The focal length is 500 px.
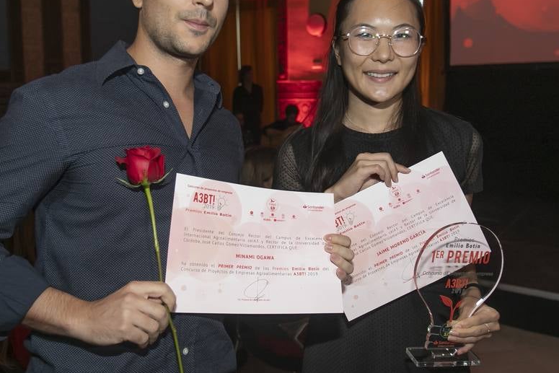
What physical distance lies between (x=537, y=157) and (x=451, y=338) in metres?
5.59

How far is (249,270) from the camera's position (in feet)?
3.22

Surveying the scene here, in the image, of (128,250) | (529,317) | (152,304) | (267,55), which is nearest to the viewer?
(152,304)

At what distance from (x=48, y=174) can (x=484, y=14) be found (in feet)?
18.2

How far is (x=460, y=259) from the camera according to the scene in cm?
108

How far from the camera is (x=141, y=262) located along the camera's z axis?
3.31ft

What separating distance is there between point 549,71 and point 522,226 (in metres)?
2.03

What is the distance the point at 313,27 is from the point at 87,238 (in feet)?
24.3

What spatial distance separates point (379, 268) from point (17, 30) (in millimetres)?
7081

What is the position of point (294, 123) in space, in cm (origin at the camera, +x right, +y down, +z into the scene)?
(19, -81, 627)

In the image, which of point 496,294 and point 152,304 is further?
point 496,294

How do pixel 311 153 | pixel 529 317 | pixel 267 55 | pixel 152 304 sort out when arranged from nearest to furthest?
pixel 152 304, pixel 311 153, pixel 529 317, pixel 267 55

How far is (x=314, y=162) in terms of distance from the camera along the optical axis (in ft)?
4.29

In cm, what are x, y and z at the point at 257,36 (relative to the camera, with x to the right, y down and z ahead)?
(-41, -274, 892)

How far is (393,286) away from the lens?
1.13 m

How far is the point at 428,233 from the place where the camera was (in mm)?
1103

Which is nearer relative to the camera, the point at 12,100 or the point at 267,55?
the point at 12,100

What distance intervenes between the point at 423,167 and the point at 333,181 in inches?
10.1

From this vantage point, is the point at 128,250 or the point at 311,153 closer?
the point at 128,250

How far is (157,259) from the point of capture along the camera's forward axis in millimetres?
871

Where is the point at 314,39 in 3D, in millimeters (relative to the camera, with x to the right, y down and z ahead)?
(559, -2398, 7997)

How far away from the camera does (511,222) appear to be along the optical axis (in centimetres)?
497

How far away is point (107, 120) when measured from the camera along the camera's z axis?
984 millimetres
